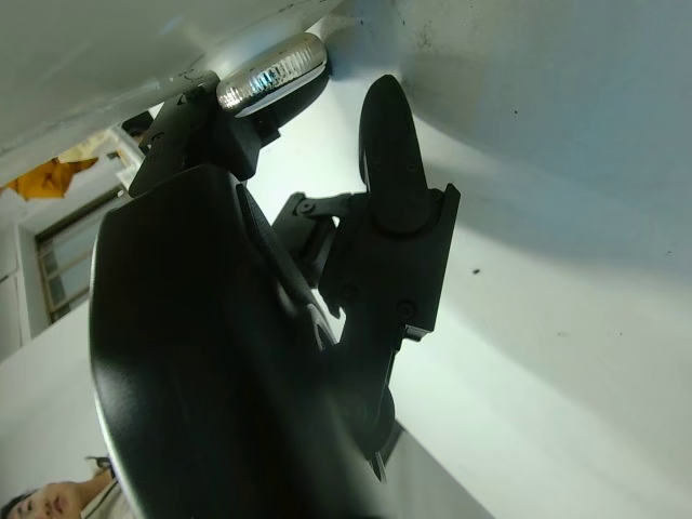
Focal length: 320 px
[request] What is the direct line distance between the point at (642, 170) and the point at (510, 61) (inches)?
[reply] I'd say 1.6 inches.
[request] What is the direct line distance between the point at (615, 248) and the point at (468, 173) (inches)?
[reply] I'd say 1.8 inches.
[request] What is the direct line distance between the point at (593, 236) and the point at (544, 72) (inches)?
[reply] I'd say 1.9 inches.
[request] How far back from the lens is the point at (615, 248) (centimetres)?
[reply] About 9.0 centimetres.
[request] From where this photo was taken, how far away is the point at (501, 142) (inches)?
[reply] Close to 3.7 inches.
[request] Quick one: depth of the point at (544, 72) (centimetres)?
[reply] Depth: 7.7 centimetres.
